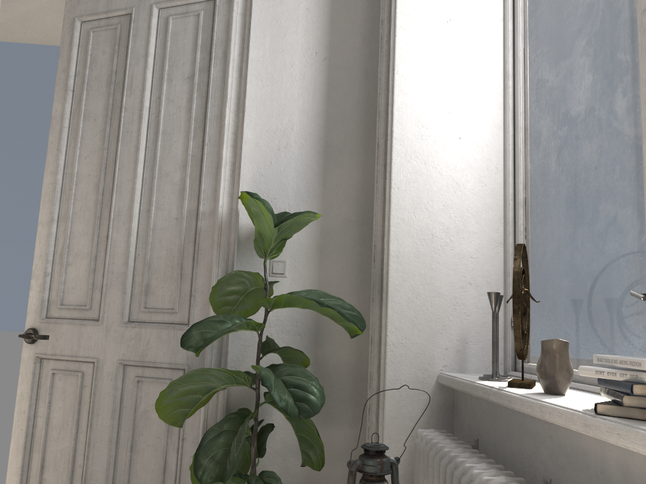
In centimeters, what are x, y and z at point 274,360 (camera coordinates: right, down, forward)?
(-21, 49, 244)

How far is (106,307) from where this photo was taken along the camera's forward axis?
264cm

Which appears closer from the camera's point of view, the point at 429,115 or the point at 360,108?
the point at 429,115

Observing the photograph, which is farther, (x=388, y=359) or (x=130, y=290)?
(x=130, y=290)

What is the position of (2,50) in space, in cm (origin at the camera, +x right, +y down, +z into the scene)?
(-2060, -1267, 3600)

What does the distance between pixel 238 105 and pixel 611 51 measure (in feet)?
5.12

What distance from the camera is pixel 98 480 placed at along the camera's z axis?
251 cm

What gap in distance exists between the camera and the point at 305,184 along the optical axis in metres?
2.56

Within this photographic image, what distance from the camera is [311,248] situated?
2.52 m

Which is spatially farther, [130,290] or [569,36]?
[130,290]

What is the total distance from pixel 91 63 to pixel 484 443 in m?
2.62

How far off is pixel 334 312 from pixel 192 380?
0.62 m

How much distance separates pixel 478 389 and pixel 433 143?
102 centimetres

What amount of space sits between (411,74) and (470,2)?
419 mm

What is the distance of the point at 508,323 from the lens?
213 centimetres

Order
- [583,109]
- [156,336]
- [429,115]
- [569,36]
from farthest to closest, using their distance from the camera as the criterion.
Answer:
[156,336], [429,115], [569,36], [583,109]

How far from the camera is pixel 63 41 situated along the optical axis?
3001 millimetres

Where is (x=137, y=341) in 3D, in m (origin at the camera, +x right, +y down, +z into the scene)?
(-0.85, 0.43, 2.55)

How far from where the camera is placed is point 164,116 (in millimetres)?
2729

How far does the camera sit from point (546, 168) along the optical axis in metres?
1.99

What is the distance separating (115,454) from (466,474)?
5.68 feet

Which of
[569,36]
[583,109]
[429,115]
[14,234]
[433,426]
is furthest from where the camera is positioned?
[14,234]

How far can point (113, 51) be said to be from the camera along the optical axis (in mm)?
2903
